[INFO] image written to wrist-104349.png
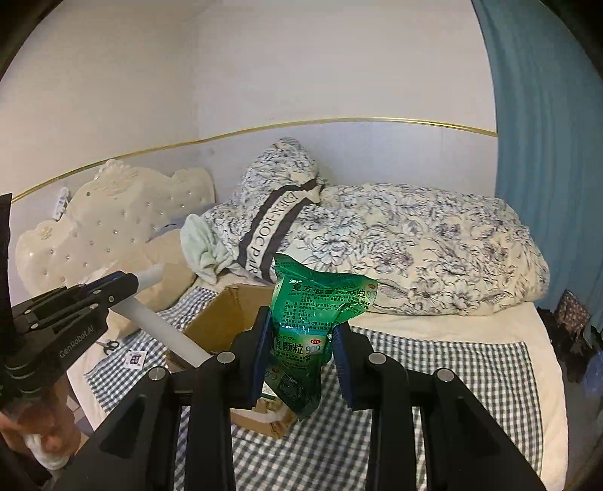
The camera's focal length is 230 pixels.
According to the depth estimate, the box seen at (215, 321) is 490 mm from the camera.
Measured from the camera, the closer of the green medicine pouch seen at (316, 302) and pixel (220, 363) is pixel (220, 363).
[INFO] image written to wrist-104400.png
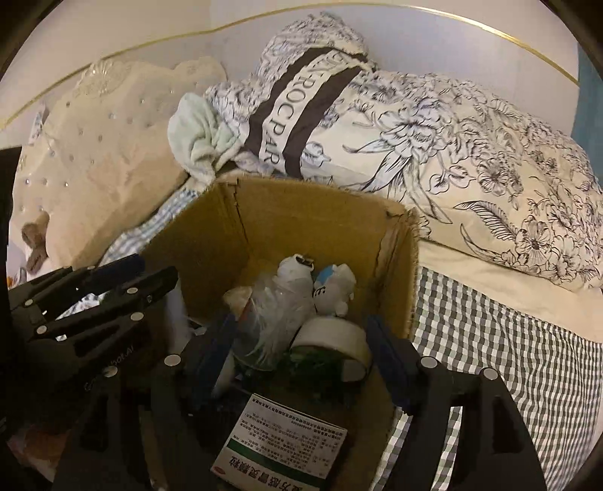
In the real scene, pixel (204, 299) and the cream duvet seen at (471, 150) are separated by 465 mm, point to point.
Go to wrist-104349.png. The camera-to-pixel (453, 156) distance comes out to 939 mm.
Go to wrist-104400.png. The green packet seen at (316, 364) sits 193 mm from the camera.
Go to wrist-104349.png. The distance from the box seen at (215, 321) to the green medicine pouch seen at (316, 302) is 455 mm.
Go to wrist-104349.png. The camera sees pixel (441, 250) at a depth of 611 mm.
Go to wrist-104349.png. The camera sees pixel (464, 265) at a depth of 553 mm.
